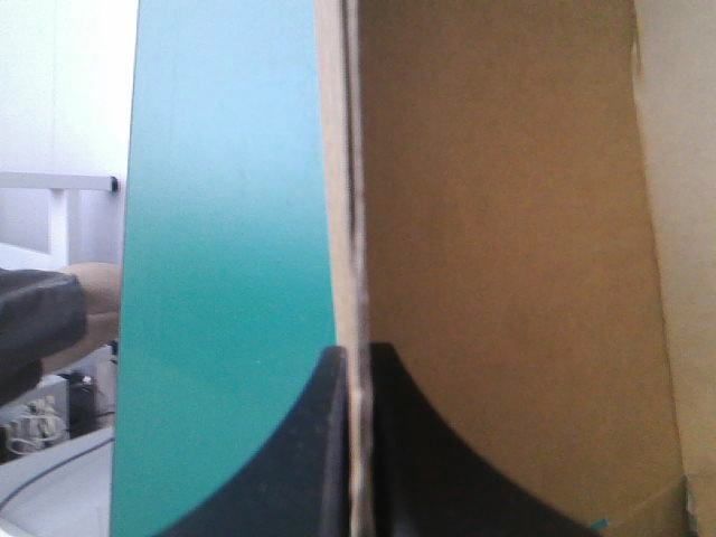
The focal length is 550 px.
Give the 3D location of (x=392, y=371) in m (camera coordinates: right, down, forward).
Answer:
(0.007, 0.024, 0.101)

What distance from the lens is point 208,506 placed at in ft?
0.215

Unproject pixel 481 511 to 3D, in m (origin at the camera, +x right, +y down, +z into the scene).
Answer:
(0.014, 0.030, 0.061)

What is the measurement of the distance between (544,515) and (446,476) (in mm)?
13

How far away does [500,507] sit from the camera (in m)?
0.063

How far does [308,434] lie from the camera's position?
3.22 inches

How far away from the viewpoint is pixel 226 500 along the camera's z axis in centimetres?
6.6

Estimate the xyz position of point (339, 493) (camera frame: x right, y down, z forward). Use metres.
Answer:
(-0.002, 0.032, 0.071)

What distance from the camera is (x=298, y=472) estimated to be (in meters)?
0.072

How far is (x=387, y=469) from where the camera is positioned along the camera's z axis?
0.073 metres

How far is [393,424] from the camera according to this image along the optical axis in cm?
8.4

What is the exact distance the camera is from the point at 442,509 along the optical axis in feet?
0.205

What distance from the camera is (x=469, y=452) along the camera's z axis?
0.248 ft
